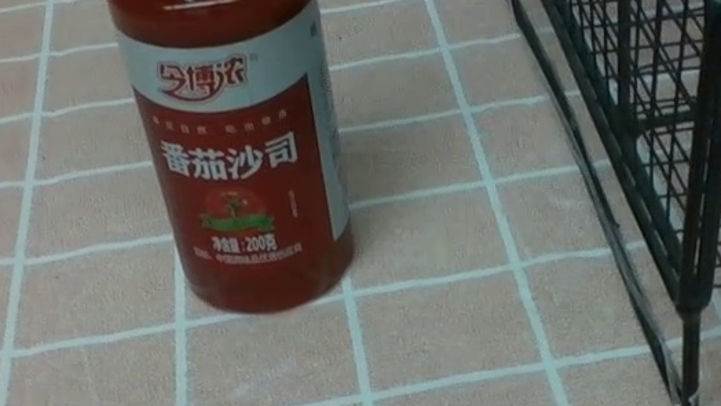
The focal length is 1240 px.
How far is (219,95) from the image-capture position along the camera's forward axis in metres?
0.288

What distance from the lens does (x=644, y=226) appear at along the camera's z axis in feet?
1.054

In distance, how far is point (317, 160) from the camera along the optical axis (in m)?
0.316

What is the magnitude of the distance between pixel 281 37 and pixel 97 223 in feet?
0.386

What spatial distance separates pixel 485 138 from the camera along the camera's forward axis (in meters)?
0.391

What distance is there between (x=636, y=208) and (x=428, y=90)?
108 mm

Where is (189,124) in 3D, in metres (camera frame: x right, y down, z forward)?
(-0.040, -0.018, 0.295)

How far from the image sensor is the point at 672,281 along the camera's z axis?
303mm

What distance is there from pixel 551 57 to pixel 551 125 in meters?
0.037

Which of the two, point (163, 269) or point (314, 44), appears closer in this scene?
point (314, 44)

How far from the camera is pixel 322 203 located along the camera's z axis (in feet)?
1.065

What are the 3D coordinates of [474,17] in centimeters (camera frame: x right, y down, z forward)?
(4.1, -6.6, 44.7)

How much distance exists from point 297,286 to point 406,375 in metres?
0.041

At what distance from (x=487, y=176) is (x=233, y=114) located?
4.25 inches

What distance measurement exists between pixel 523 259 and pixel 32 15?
23.4cm

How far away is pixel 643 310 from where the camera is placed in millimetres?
322

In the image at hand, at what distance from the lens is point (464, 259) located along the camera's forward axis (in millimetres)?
347

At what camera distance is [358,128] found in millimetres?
402

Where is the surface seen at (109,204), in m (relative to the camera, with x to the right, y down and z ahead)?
(-0.077, 0.001, 0.385)
